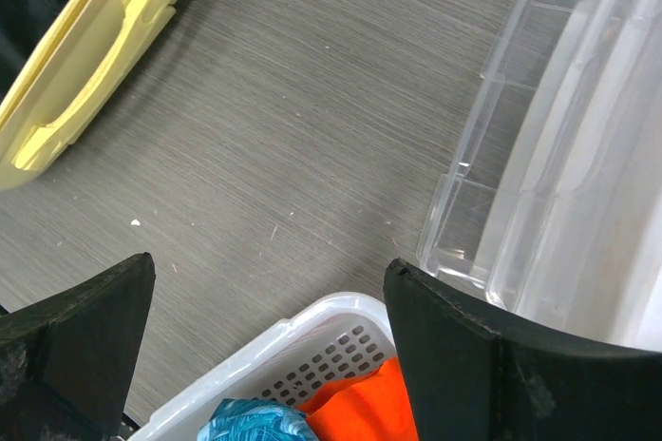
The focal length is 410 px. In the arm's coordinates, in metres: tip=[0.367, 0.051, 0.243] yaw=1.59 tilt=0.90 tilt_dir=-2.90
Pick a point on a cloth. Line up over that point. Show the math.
Cloth: at (248, 419)
Where the gripper would land: (338, 236)
Offset right in the picture: about -0.056 m
Offset up in the picture: about -0.130 m
Picture right, in the arm's axes = (cos(yaw), sin(yaw)) = (cos(1.59), sin(1.59)) = (-0.019, 1.000)
Picture up, in the arm's axes = (-sin(yaw), cos(yaw)) = (-1.000, -0.019)
Move = offset right * picture right + offset up * picture up = -0.056 * (-0.019, 1.000) + (-0.130) * (-1.000, -0.019) = (0.131, -0.054) m
New position = tip + move = (0.367, 0.051) + (0.131, -0.054) = (0.498, -0.003) m
Length of the move = sqrt(0.131^2 + (-0.054)^2) = 0.142 m
Lined up already (within 0.02 m)? 0.142 >= 0.02, so no
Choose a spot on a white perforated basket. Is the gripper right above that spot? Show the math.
White perforated basket: at (329, 345)
Where the gripper would land: (338, 236)
Offset right in the picture: about -0.008 m
Offset up in the picture: about -0.097 m
Picture right, in the arm's axes = (cos(yaw), sin(yaw)) = (cos(1.59), sin(1.59)) = (-0.019, 1.000)
Picture up, in the arm's axes = (-sin(yaw), cos(yaw)) = (-1.000, -0.019)
Move = offset right * picture right + offset up * picture up = -0.008 * (-0.019, 1.000) + (-0.097) * (-1.000, -0.019) = (0.097, -0.006) m
New position = tip + move = (0.367, 0.051) + (0.097, -0.006) = (0.464, 0.045) m
Length of the move = sqrt(0.097^2 + (-0.006)^2) = 0.097 m
Lined up (within 0.02 m)? 0.097 >= 0.02, so no
